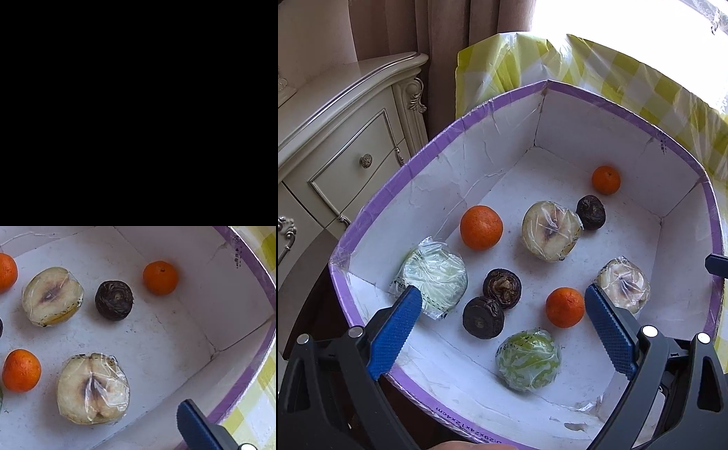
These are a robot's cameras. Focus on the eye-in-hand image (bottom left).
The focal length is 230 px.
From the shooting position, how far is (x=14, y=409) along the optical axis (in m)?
0.182

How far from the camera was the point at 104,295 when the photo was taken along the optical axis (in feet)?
0.738

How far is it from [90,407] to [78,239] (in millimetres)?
222

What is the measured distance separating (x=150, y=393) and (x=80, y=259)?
0.180 metres

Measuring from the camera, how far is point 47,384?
0.660 ft

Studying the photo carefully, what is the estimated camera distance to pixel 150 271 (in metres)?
0.254

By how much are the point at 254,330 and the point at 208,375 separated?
0.215 ft

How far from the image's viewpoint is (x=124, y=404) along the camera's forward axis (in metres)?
0.185

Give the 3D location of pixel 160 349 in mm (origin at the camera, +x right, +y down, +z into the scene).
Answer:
(25, 13, 250)

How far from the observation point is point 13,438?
0.172m

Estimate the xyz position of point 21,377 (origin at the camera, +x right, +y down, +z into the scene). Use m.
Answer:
(-0.094, 0.033, 0.167)

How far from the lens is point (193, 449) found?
3.66 inches

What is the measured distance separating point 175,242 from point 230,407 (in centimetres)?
19.6

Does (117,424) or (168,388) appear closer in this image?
(117,424)

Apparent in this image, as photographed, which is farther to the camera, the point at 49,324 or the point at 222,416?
the point at 49,324

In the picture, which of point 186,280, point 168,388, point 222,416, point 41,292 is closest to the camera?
point 222,416

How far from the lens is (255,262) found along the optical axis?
7.30 inches

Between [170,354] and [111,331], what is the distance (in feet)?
0.230

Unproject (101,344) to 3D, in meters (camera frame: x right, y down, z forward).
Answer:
(-0.038, 0.007, 0.232)

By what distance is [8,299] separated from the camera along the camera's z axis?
8.66 inches

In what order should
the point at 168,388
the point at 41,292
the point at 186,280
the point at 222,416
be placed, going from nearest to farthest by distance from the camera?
1. the point at 222,416
2. the point at 41,292
3. the point at 168,388
4. the point at 186,280

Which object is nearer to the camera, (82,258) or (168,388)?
(168,388)

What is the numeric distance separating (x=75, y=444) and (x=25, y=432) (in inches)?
1.95
